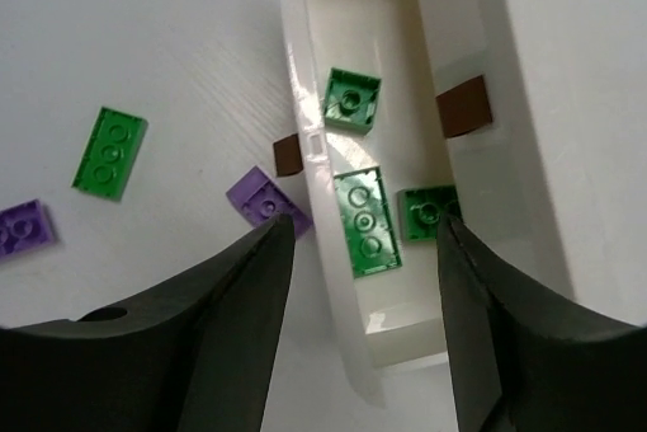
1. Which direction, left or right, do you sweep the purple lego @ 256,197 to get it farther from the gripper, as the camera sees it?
left
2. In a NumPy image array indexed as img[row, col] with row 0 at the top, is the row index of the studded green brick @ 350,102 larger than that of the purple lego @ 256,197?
no
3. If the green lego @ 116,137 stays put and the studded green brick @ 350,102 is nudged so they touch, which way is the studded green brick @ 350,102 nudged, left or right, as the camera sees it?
left
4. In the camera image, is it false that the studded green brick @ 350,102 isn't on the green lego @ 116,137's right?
yes
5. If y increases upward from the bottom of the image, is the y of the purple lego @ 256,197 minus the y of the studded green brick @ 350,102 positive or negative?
negative
